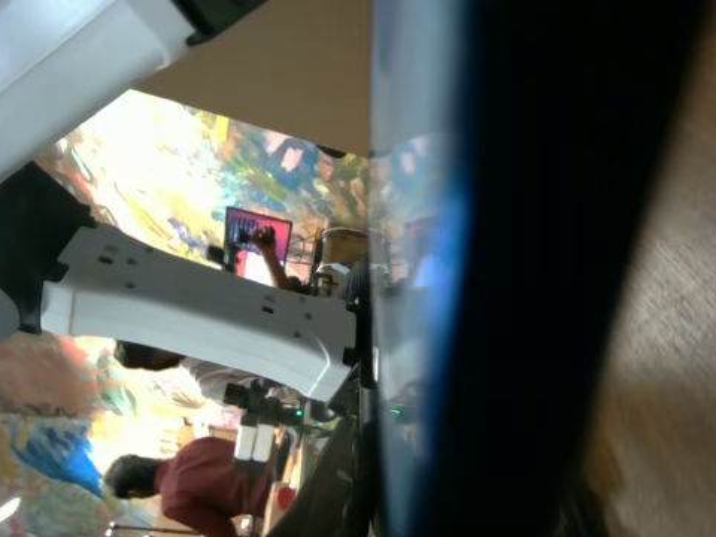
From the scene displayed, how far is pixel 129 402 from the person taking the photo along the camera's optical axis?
3376 mm

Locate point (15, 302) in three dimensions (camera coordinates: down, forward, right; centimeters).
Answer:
(1.9, 28.8, -19.5)

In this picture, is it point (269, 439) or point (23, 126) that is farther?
point (269, 439)

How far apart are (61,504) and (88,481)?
34.7 cm

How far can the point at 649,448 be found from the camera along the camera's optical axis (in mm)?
272

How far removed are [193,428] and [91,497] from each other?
3.530 ft

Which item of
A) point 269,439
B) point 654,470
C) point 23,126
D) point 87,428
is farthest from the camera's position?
point 87,428

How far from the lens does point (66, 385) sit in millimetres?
3303

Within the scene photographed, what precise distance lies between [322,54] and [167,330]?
1.834ft

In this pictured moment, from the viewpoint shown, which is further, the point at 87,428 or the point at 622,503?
the point at 87,428

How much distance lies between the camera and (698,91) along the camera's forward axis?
0.289 metres

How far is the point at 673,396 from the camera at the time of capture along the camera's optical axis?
10.33 inches

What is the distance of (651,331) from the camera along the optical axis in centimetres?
28.8

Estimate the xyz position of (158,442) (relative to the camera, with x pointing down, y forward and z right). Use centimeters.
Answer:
(124.5, 354.8, -141.9)

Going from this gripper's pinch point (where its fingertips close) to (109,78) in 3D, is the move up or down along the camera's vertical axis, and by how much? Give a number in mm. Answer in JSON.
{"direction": "up", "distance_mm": 120}

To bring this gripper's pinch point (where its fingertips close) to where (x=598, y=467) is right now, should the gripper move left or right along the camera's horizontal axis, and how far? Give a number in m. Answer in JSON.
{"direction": "right", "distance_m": 0.153}

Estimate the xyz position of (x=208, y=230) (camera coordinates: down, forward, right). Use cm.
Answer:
(-20.7, 268.4, -80.8)

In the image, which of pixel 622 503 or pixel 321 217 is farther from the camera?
pixel 321 217

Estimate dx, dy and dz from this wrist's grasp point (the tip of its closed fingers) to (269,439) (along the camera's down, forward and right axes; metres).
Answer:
(0.564, 1.622, -0.314)

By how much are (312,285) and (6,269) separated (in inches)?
79.71

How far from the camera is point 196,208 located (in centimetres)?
261.9

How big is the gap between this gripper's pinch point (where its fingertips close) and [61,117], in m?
0.231

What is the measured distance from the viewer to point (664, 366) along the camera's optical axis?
0.894 feet

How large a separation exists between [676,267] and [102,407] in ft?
12.436

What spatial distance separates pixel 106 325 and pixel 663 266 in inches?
13.99

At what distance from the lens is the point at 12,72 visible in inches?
8.75

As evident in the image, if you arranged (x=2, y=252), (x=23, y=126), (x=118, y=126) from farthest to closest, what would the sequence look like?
(x=118, y=126), (x=2, y=252), (x=23, y=126)
